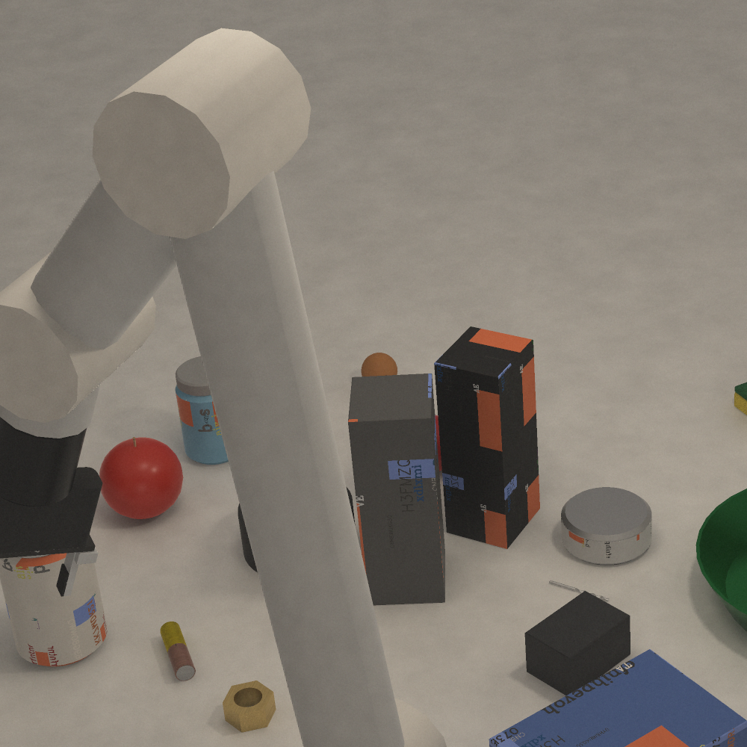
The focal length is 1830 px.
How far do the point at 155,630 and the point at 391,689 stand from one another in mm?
431

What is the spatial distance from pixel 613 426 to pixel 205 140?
37.42 inches

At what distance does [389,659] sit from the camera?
63.80 inches

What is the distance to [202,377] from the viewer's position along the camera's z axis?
1.865 meters

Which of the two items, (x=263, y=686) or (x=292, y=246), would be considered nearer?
(x=263, y=686)

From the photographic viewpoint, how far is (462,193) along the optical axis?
240.7 centimetres

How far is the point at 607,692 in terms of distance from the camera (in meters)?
1.448

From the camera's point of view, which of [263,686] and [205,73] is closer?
[205,73]

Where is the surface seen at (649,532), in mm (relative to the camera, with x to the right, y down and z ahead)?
(258, 149, 1715)

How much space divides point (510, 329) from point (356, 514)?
0.384m

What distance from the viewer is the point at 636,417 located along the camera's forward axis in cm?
191.9

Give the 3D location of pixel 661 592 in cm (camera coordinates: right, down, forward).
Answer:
(26.3, 20.0, 167.0)

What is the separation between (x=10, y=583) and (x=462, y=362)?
1.468ft

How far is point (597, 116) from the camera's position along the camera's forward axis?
2582 millimetres

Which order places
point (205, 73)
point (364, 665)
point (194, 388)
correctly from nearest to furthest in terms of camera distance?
point (205, 73) → point (364, 665) → point (194, 388)

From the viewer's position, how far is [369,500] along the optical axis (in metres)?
1.625

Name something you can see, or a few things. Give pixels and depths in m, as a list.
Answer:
- battery [177, 651]: 1.626 m

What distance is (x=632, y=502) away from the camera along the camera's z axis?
1.733 m
